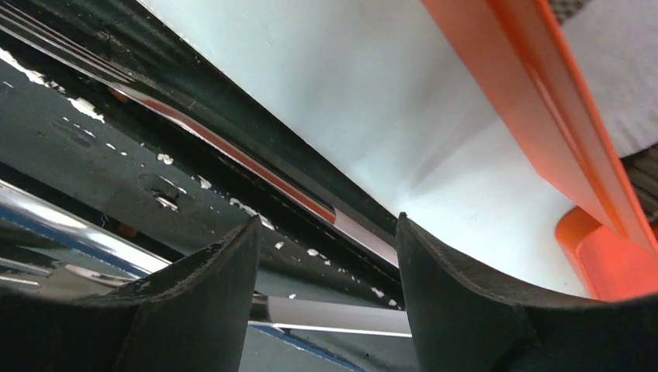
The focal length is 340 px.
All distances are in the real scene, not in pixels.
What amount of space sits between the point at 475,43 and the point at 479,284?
0.072m

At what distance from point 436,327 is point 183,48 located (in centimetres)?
12.2

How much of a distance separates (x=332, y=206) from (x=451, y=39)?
8.6 cm

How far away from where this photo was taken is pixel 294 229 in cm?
16.4

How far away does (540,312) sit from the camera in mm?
48

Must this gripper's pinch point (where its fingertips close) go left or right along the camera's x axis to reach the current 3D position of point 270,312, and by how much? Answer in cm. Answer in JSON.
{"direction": "left", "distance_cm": 3.1}

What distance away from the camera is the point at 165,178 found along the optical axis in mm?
136

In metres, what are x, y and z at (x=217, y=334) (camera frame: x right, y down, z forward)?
(-0.031, 0.040, 0.091)

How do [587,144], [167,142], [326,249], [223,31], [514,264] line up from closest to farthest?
[587,144]
[223,31]
[167,142]
[326,249]
[514,264]

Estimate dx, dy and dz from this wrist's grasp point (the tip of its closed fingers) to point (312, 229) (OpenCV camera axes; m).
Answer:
(-0.008, 0.005, 0.020)

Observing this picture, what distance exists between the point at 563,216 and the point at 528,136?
0.284 ft

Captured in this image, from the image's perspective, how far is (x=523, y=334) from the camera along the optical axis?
5.2 centimetres

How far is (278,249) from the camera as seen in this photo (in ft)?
0.542

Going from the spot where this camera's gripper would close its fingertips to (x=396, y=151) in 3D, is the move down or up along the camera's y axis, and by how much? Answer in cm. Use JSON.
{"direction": "up", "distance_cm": 3.2}

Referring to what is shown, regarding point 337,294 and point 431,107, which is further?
point 337,294

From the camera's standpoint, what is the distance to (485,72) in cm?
11.5

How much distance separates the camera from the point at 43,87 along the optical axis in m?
0.111

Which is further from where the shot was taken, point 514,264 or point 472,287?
point 514,264

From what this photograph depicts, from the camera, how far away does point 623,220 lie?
11.3 centimetres

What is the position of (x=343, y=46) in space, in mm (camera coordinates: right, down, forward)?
(4, -50, 120)

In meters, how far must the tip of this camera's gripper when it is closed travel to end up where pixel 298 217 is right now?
0.022

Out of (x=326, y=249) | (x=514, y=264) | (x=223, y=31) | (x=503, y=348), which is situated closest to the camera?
(x=503, y=348)

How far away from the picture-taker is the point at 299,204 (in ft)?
0.528

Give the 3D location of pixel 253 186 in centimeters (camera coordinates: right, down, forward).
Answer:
(-3.6, 0.0, 15.3)

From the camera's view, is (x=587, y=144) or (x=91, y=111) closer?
(x=587, y=144)

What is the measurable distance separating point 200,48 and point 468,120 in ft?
0.359

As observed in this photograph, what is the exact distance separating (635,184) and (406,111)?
0.098m
